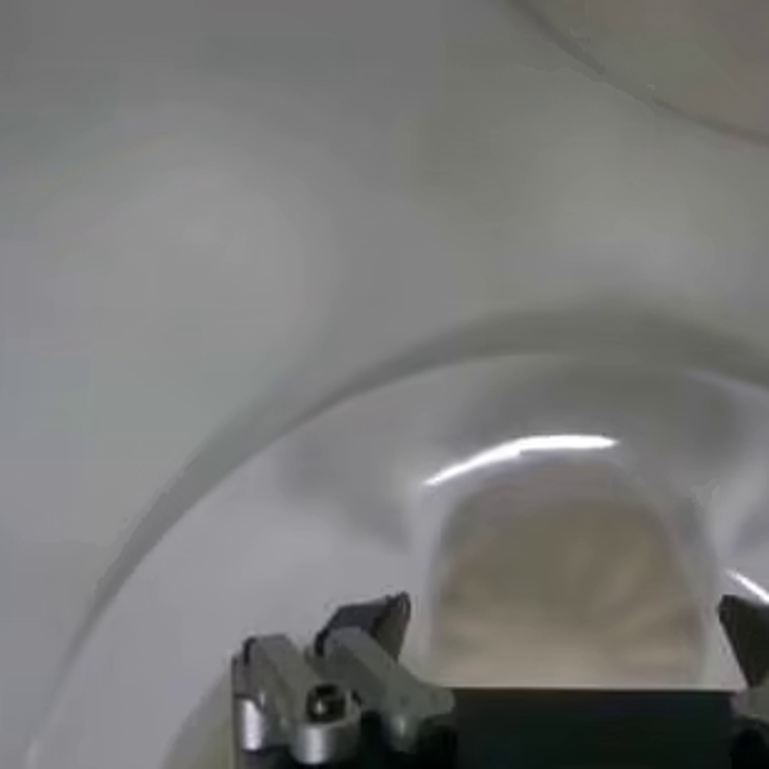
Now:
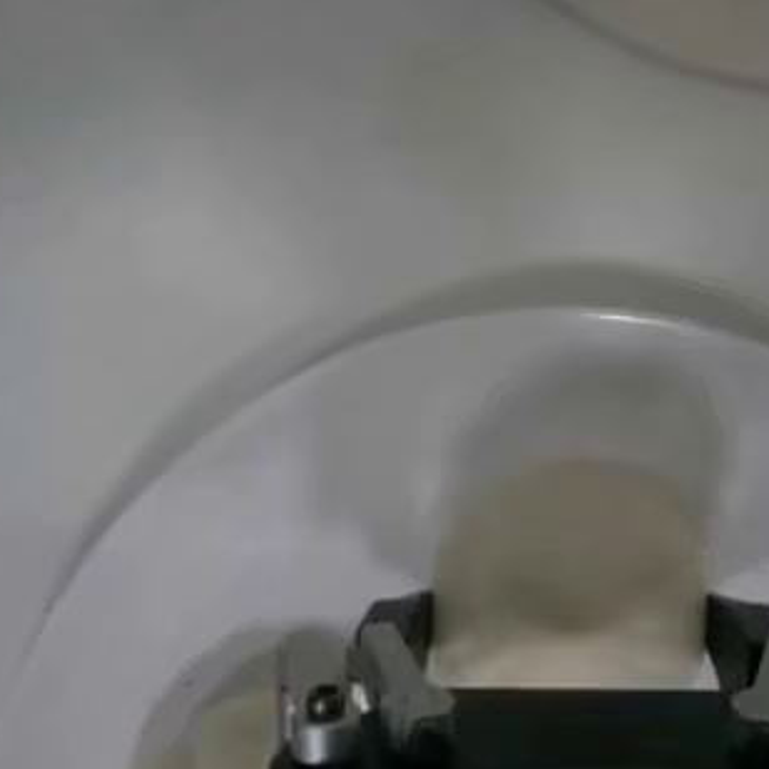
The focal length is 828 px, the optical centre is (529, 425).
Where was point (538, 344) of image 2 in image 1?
[556, 386]
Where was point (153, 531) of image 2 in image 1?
[186, 555]
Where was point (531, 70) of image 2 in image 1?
[554, 119]
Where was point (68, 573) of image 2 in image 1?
[102, 591]
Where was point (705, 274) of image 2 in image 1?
[716, 320]
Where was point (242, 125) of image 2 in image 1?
[277, 165]
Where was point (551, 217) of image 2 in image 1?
[570, 261]
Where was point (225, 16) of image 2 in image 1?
[263, 59]
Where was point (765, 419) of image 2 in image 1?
out of view
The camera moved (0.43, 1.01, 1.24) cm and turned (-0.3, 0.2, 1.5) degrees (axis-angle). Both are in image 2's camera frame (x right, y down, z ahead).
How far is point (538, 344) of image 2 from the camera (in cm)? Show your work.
In image 1: (556, 386)
Lens distortion: small
Without the rotation = (556, 386) rotated by (0.3, -0.2, -1.5) degrees = (552, 381)
Disparity in y = 381 - 344 = 37 px
Pixels from centre = 381 - 425 = -44 px
Depth = (focal length · move down - pixels from centre · move ahead) / disparity = (828 · 1.01 - (-44) · 1.24) / 37 = (836.28 - (-54.56)) / 37 = 890.84 / 37 = 24.1 cm
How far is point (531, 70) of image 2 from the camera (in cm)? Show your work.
In image 1: (554, 119)
Lens distortion: small
Without the rotation = (554, 119) rotated by (0.3, -0.2, -1.5) degrees = (543, 114)
Disparity in y = 114 - 70 = 44 px
Pixels from centre = 114 - 425 = -311 px
Depth = (focal length · move down - pixels from centre · move ahead) / disparity = (828 · 1.01 - (-311) · 1.24) / 44 = (836.28 - (-385.64)) / 44 = 1221.92 / 44 = 27.8 cm
